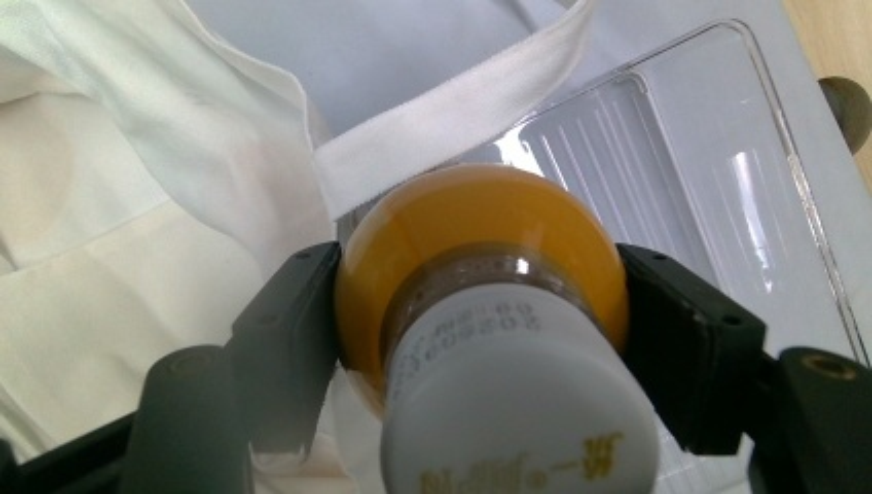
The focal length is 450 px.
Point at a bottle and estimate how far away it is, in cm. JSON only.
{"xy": [482, 291], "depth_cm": 6.5}
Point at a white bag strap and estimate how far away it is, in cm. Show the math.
Position in the image: (434, 128)
Endpoints: (321, 190), (582, 42)
Size in the image = √((582 - 321)² + (190 - 42)²) = 300 px
Actual size ≈ 10.7 cm
Distance from the camera = focal length · actual size / size in the image = 450 · 10.7 / 300 = 16.1 cm
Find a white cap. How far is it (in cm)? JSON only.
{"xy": [521, 412], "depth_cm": 5.3}
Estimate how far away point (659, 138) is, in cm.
23.7
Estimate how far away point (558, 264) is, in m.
0.080
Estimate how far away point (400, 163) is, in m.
0.149
